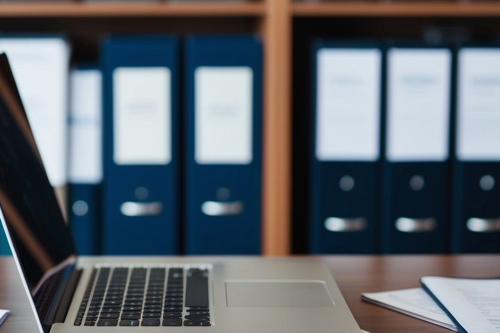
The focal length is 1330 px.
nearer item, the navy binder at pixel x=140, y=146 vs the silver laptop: the silver laptop
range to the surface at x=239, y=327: 105.4 centimeters
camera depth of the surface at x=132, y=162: 184.1 centimeters
